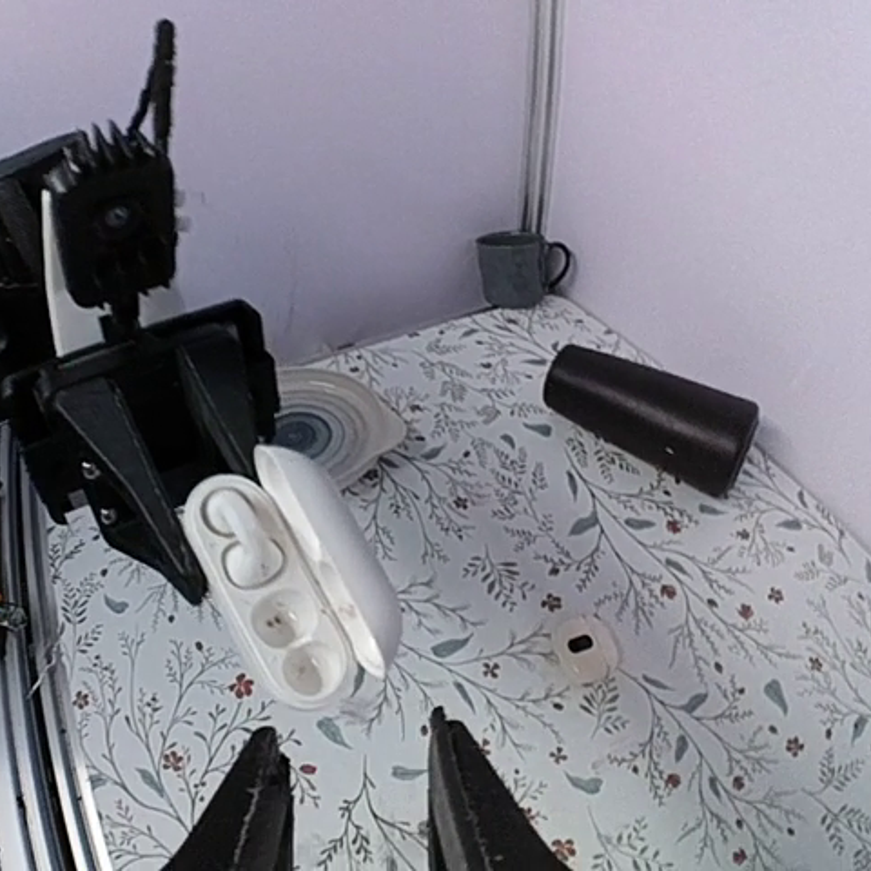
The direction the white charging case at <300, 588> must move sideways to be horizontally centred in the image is right.
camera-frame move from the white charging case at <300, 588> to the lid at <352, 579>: 1.3 cm right, 0.4 cm up and 0.7 cm back
